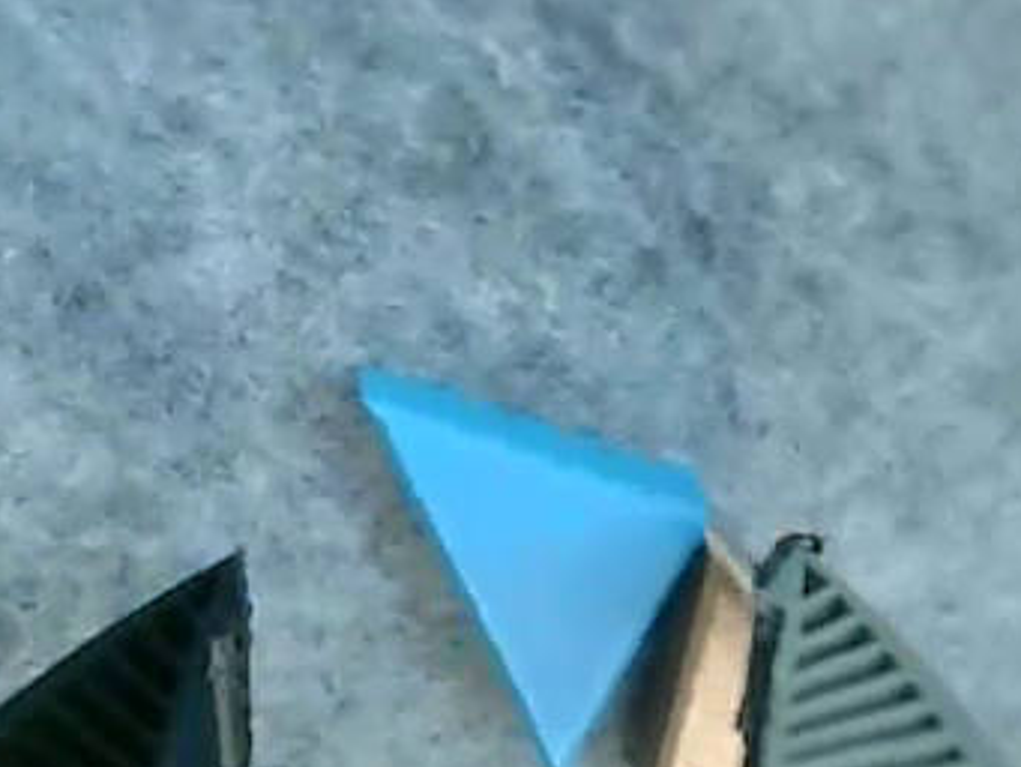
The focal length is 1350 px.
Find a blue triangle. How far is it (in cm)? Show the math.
Location: (570, 534)
Edges: (455, 576), (674, 465)
Span in pixels = √((674 - 455)² + (576 - 465)²) = 246 px
Physical span ≈ 2.3 cm
Distance = focal length × physical span / span in pixels = 1350 × 2.3 / 246 = 12.6 cm
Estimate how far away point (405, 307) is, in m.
0.124
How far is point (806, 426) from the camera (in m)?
0.129
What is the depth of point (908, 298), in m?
0.123
